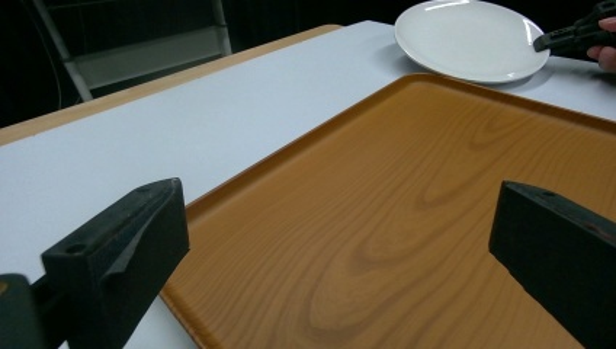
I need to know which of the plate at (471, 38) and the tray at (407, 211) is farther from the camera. plate
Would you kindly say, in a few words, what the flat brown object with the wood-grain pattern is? A wood-grain tray
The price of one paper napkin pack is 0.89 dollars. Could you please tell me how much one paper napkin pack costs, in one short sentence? One paper napkin pack costs 0.89 dollars.
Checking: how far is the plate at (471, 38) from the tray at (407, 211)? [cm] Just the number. 36.0
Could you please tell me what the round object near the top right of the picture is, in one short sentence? It is a white plate.
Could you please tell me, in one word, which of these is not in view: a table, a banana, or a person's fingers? Banana
